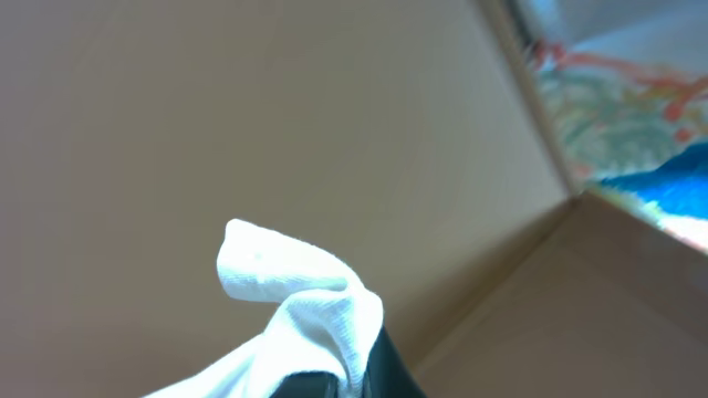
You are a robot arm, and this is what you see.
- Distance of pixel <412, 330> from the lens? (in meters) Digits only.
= 0.756
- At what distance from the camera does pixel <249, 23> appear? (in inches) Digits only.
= 12.7
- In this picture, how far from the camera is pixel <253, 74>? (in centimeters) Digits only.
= 34.7
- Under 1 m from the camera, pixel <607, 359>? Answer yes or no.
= Yes
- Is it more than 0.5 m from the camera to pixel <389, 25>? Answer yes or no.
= No
